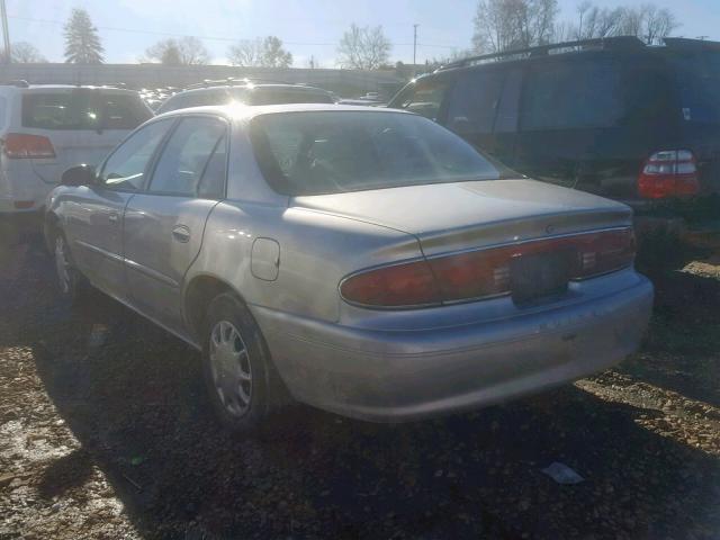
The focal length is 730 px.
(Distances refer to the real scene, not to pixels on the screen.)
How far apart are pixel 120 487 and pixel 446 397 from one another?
1489mm

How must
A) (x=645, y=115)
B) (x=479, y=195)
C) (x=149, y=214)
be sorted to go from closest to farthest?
(x=479, y=195), (x=149, y=214), (x=645, y=115)

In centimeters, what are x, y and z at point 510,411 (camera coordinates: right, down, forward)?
(75, 71, 364)

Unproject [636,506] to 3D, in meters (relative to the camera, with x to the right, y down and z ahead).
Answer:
(1.07, 0.91, 2.81)

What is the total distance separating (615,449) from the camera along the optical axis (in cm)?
325

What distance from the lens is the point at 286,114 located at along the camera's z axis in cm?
397

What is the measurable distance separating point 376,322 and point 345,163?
4.04ft

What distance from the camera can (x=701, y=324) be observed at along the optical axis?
4.84 m

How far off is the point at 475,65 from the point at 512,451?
4732 millimetres

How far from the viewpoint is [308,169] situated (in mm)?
3615

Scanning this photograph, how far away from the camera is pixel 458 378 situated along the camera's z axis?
108 inches

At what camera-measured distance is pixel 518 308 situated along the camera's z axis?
292 cm

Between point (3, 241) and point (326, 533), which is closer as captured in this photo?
point (326, 533)

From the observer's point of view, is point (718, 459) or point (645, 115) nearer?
point (718, 459)

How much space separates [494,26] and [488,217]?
6847 cm

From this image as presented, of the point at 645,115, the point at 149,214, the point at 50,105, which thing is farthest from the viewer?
the point at 50,105

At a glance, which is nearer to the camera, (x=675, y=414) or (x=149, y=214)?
(x=675, y=414)

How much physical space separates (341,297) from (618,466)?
4.67ft

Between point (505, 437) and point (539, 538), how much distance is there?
30.9 inches

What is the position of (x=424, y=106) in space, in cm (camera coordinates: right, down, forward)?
(70, -177, 788)

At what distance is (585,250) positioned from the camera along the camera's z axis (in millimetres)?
3209

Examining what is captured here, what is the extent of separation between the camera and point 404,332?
8.86 ft

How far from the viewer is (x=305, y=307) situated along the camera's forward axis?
2920 millimetres
